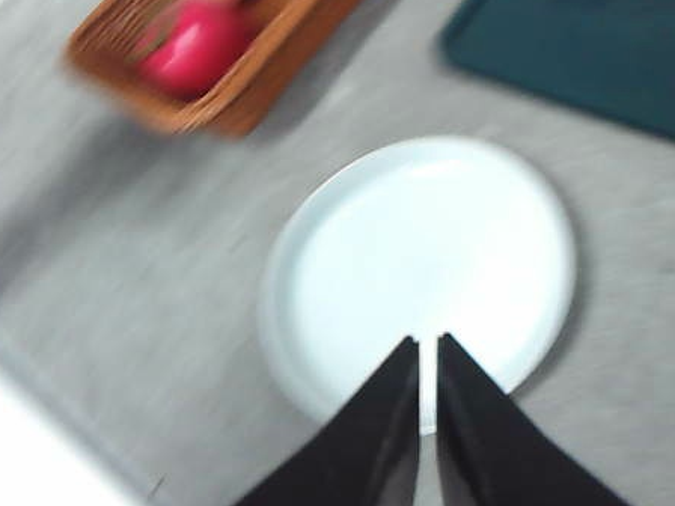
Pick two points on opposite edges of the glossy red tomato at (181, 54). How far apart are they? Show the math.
Real size ~ 8.1 cm
Edges: (154, 82), (229, 6)
Apparent size = sqrt((229 - 154)**2 + (82 - 6)**2) = 107 px
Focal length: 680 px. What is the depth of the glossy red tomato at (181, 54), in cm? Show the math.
Distance = focal length * real size / apparent size = 680 * 8.1 / 107 = 51.5 cm
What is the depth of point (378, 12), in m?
0.541
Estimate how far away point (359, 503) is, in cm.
7.2
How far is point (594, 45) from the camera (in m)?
0.449
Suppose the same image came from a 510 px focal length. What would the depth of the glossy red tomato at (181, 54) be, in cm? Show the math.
Distance = focal length * real size / apparent size = 510 * 8.1 / 107 = 38.6 cm
